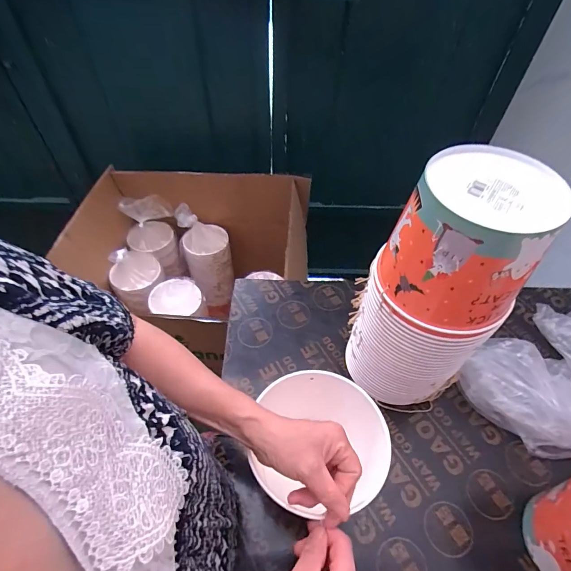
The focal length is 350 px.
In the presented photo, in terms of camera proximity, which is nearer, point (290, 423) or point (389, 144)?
point (290, 423)

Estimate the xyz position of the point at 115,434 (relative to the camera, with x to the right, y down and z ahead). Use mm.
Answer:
(-108, 96, 217)

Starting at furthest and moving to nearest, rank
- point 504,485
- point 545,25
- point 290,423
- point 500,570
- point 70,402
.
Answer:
point 545,25
point 504,485
point 500,570
point 290,423
point 70,402

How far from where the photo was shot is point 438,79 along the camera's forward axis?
45.06 inches

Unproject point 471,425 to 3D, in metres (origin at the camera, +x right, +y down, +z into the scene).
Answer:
(0.294, 0.222, 0.535)

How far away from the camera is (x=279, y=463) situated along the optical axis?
32.1cm

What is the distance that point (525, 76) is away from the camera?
1.07 metres

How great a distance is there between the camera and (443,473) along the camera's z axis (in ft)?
1.60

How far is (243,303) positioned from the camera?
679mm

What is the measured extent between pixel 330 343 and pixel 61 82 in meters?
1.28

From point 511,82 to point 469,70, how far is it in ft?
0.46

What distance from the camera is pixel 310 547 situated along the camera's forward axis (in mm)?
308

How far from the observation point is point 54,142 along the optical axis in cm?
135.6

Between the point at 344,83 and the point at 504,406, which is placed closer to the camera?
the point at 504,406

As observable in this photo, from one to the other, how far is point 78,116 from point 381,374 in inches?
54.85

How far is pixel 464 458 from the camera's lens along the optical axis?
50.1 centimetres

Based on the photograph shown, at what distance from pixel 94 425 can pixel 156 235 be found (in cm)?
117.4

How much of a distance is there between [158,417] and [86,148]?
1.50 metres

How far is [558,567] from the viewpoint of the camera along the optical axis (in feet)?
1.26

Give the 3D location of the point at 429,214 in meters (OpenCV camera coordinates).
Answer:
(0.135, -0.064, 0.328)

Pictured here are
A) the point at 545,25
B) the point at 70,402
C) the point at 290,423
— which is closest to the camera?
the point at 70,402

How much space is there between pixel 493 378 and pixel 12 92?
63.09 inches

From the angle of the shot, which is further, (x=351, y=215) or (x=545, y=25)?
(x=351, y=215)
